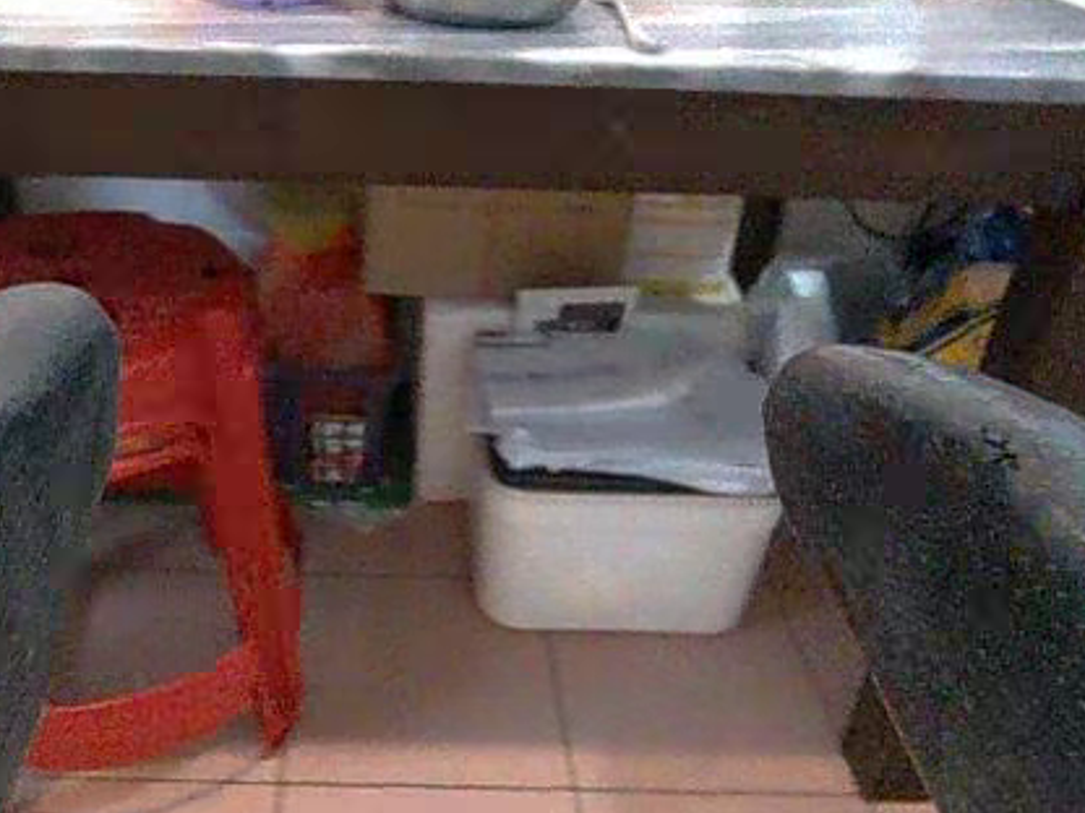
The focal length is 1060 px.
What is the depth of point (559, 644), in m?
1.168
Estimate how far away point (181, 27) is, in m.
0.652
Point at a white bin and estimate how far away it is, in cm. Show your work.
Location: (535, 582)
Opposite edges: (476, 544), (756, 575)
Apparent size = √((756 - 476)² + (575 - 544)²) = 282 px
Actual size ≈ 30.2 cm
Depth = focal length × actual size / apparent size = 1060 × 30.2 / 282 = 113.5 cm
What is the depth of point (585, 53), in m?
0.627
